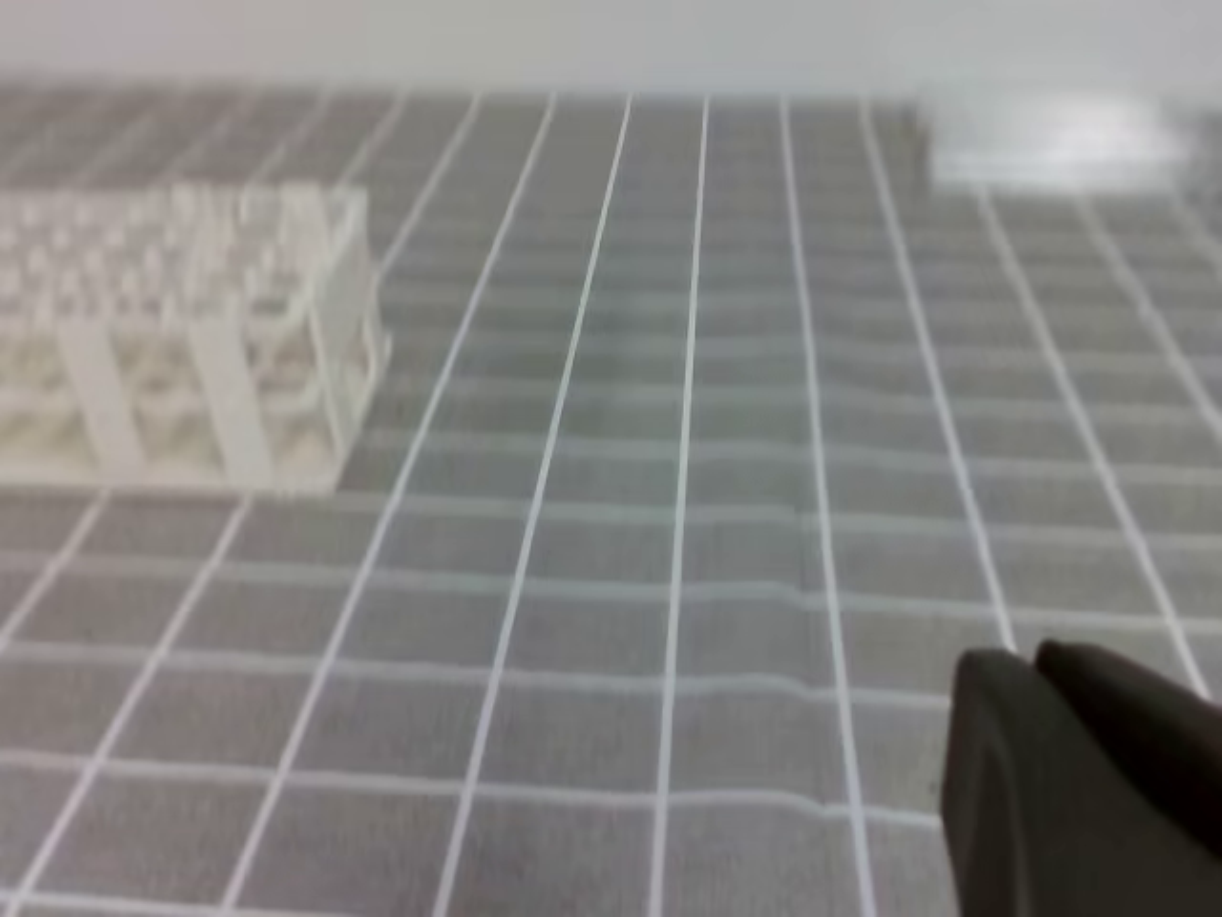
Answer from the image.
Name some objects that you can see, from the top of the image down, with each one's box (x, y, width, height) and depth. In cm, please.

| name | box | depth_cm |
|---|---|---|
| white box | [922, 90, 289, 107] | 64.9 |
| white box | [0, 185, 390, 308] | 35.2 |

